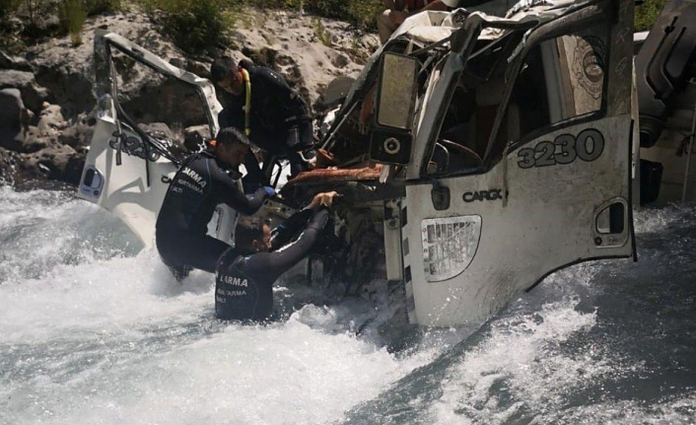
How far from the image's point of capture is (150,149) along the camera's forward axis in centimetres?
750

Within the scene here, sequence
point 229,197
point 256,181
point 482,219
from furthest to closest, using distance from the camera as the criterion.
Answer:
point 256,181
point 229,197
point 482,219

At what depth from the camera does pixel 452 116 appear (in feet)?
18.6

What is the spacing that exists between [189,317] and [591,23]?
3302 mm

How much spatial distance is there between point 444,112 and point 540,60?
66 centimetres

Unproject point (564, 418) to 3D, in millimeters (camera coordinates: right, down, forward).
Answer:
(861, 820, 3613)

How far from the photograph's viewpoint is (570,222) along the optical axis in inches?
171

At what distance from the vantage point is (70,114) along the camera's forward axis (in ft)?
36.0

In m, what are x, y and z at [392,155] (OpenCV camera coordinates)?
(0.22, -0.29, 4.54)

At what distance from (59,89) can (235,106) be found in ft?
15.2

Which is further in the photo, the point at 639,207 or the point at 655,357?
the point at 639,207

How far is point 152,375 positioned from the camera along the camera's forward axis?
4.71 m

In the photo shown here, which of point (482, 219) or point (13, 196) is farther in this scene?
point (13, 196)

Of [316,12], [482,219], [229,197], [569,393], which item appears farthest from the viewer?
[316,12]

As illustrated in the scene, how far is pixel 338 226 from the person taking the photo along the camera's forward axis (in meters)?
5.98

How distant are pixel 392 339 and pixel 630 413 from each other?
1.77m

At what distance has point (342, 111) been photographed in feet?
20.0

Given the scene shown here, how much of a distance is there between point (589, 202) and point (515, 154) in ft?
1.40

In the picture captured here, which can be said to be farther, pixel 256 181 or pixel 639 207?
pixel 256 181

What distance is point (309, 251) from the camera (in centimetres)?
585

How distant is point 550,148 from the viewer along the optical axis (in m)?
4.35

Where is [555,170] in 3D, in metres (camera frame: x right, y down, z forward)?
(0.99, -0.20, 4.34)

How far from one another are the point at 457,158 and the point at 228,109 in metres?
2.71
